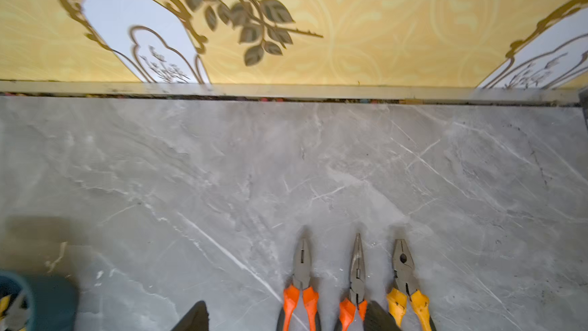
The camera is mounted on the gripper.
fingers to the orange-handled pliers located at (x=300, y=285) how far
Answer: approx. 19.7 centimeters
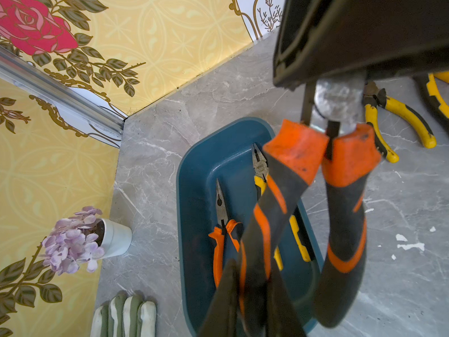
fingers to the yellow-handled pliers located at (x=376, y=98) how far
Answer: approx. 28.1 centimeters
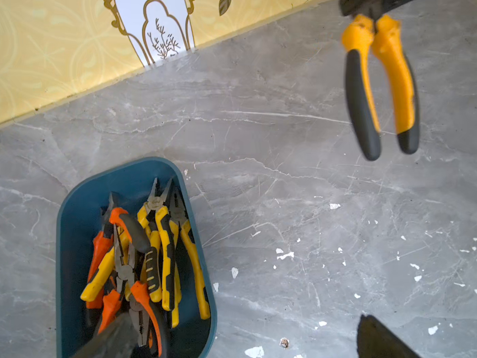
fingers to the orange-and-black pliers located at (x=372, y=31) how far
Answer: approx. 19.4 centimeters
